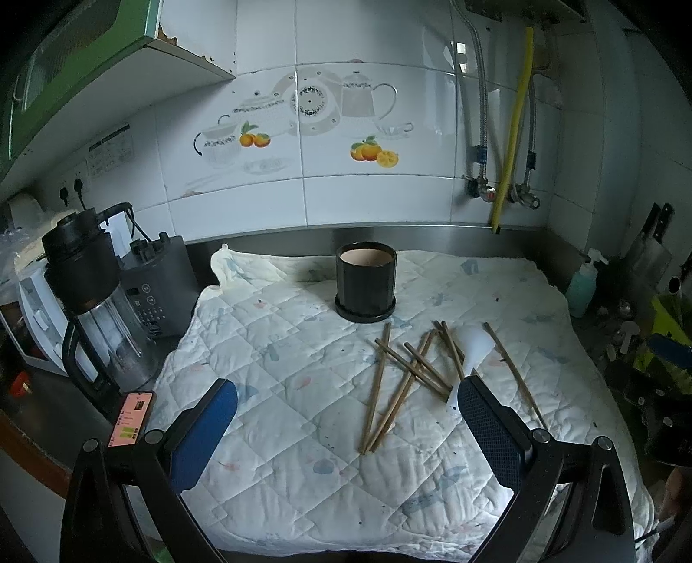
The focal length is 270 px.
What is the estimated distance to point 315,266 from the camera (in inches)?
23.08

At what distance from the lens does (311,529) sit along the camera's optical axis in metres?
0.180

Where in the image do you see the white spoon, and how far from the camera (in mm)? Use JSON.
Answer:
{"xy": [474, 347], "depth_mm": 395}

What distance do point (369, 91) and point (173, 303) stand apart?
555mm

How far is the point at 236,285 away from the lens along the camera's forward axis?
0.572 m

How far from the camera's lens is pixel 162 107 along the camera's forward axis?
1.284 ft

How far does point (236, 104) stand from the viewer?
1.396 feet

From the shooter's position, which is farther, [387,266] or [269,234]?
[269,234]

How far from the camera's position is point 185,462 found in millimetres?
59

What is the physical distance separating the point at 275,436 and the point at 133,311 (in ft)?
1.037

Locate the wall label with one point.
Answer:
(110, 149)

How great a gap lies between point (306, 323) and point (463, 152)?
49.6 centimetres

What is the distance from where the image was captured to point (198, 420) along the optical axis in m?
0.074

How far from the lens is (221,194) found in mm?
523

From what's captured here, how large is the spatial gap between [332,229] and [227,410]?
49.2cm

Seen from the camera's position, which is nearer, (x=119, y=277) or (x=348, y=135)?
(x=119, y=277)

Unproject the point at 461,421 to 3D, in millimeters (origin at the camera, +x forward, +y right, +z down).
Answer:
(283, 148, 174)

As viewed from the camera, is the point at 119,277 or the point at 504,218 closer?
the point at 119,277

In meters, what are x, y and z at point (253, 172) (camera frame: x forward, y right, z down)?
(0.507, -0.194, -0.232)
